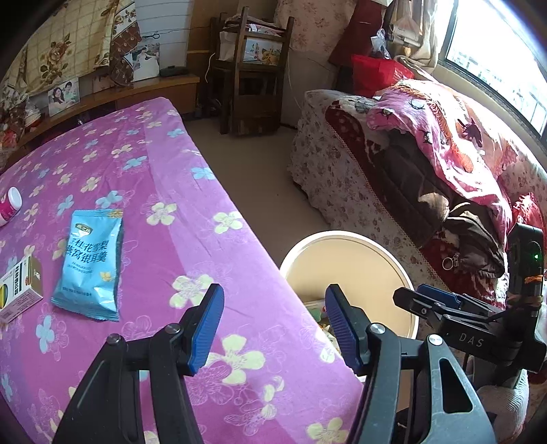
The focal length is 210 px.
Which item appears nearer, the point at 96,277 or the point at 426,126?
the point at 96,277

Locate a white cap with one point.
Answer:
(15, 197)

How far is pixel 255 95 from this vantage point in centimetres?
113.5

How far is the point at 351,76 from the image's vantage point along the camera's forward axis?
103.0 cm

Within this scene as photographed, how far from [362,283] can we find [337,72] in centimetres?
148.3

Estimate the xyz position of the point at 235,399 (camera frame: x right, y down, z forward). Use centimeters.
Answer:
(-2.9, 12.9, 12.5)

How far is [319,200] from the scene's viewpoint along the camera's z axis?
89.3 cm

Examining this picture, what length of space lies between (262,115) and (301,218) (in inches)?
32.53

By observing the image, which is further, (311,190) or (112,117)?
(311,190)

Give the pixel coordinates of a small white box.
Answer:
[21,294]

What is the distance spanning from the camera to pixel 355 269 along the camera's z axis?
0.421m

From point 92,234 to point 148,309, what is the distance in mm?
107

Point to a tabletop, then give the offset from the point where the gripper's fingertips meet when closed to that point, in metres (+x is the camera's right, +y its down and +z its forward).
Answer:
(164, 191), offset (-0.144, -0.092, 0.119)

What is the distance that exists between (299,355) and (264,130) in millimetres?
1451

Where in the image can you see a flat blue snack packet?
(91, 263)

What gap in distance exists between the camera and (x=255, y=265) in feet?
0.685

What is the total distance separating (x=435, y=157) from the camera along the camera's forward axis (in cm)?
42.3

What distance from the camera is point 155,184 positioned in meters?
0.255

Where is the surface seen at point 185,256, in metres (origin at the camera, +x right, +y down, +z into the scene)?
(-0.089, 0.022, 0.199)

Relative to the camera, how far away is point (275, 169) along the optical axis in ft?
3.637

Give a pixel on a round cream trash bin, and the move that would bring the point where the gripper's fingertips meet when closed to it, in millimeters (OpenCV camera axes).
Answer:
(403, 273), offset (251, 40, 211)

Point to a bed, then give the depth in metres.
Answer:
(359, 191), 0.652 metres

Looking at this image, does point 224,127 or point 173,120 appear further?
point 224,127
